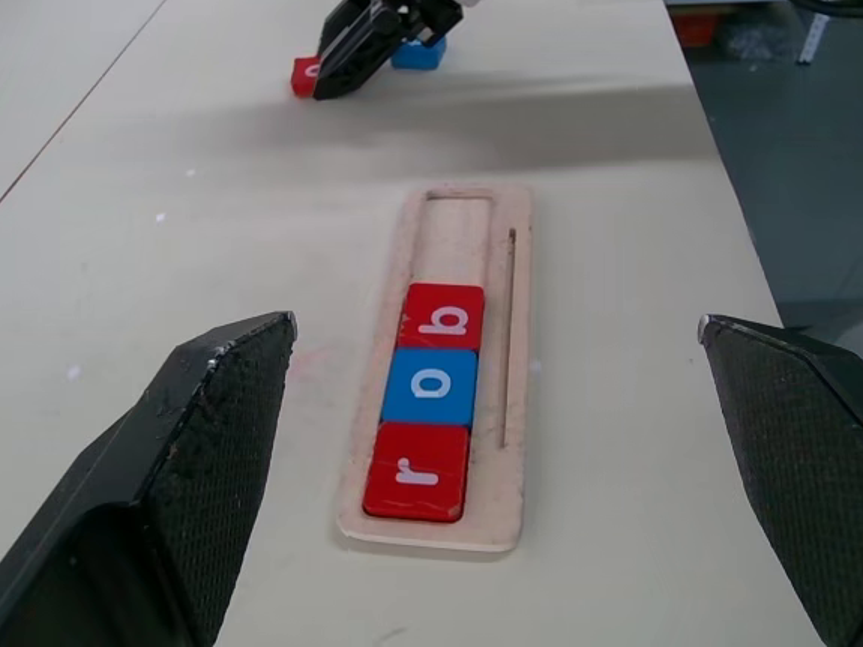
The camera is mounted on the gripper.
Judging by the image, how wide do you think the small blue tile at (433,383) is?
0.031 m
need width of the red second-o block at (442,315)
0.031 m
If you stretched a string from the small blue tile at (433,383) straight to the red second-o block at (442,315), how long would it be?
0.030 m
